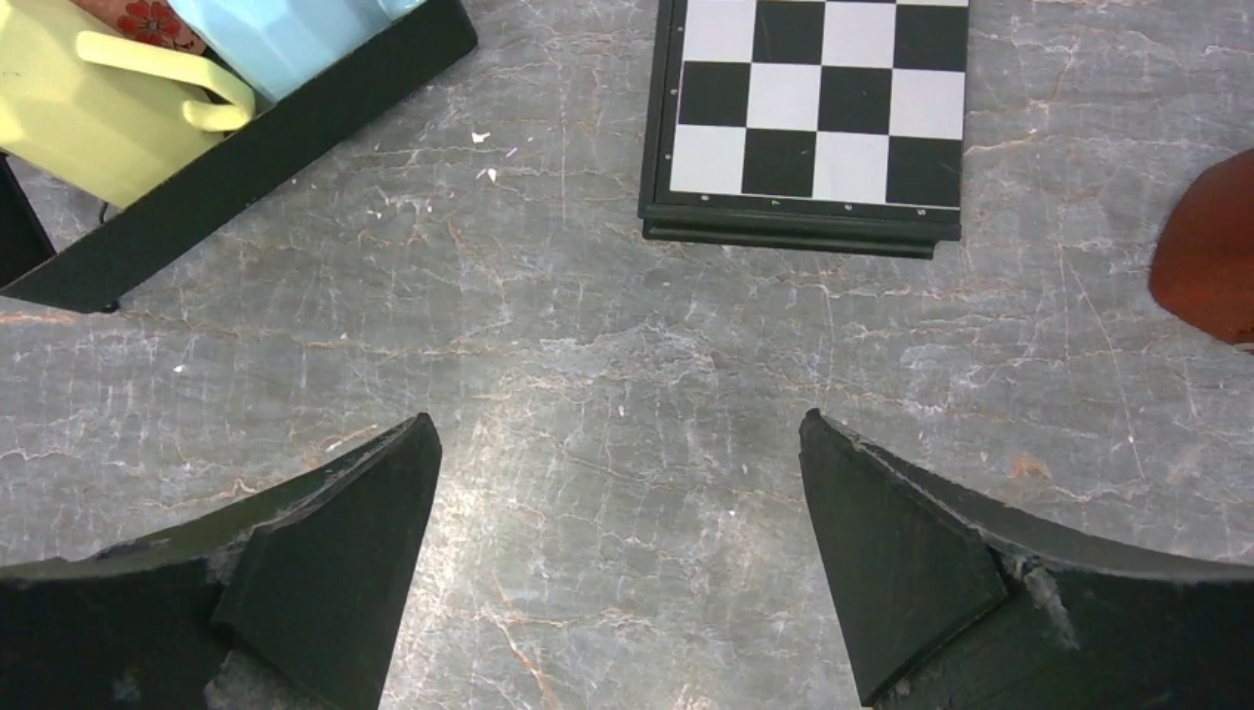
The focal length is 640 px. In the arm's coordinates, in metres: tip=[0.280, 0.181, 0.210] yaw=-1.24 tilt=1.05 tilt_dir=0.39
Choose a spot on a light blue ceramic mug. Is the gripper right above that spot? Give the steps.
Light blue ceramic mug: at (280, 37)
Where the gripper would land: (658, 445)
Gap right in the image ≈ -0.167 m
Gap up in the image ≈ 0.183 m
Image right, in the arm's axes = (cos(yaw), sin(yaw)) = (cos(-1.24), sin(-1.24)) = (0.325, -0.946)
Image up, in the arm's axes = (-sin(yaw), cos(yaw)) = (0.946, 0.325)
Move = gap right * image right + gap up * image up = -0.167 * (0.325, -0.946) + 0.183 * (0.946, 0.325) = (0.119, 0.217) m
New position = tip + move = (0.280, 0.181) + (0.119, 0.217) = (0.399, 0.398) m
Length of the move = sqrt(0.119^2 + 0.217^2) = 0.247 m
Lined up (within 0.02 m)? 0.247 >= 0.02, so no
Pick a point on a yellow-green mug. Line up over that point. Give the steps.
Yellow-green mug: at (111, 119)
Where the gripper would land: (658, 445)
Gap right in the image ≈ -0.254 m
Gap up in the image ≈ 0.153 m
Image right, in the arm's axes = (cos(yaw), sin(yaw)) = (cos(-1.24), sin(-1.24)) = (0.325, -0.946)
Image up, in the arm's axes = (-sin(yaw), cos(yaw)) = (0.946, 0.325)
Move = gap right * image right + gap up * image up = -0.254 * (0.325, -0.946) + 0.153 * (0.946, 0.325) = (0.062, 0.290) m
New position = tip + move = (0.280, 0.181) + (0.062, 0.290) = (0.342, 0.471) m
Length of the move = sqrt(0.062^2 + 0.290^2) = 0.297 m
Lined up before the move (within 0.02 m)? 0.297 >= 0.02, so no
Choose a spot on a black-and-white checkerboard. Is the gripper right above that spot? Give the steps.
Black-and-white checkerboard: at (817, 117)
Where the gripper would land: (658, 445)
Gap right in the image ≈ 0.084 m
Gap up in the image ≈ 0.162 m
Image right, in the arm's axes = (cos(yaw), sin(yaw)) = (cos(-1.24), sin(-1.24)) = (0.325, -0.946)
Image up, in the arm's axes = (-sin(yaw), cos(yaw)) = (0.946, 0.325)
Move = gap right * image right + gap up * image up = 0.084 * (0.325, -0.946) + 0.162 * (0.946, 0.325) = (0.181, -0.027) m
New position = tip + move = (0.280, 0.181) + (0.181, -0.027) = (0.461, 0.154) m
Length of the move = sqrt(0.181^2 + (-0.027)^2) = 0.183 m
Lined up (within 0.02 m)? 0.183 >= 0.02, so no
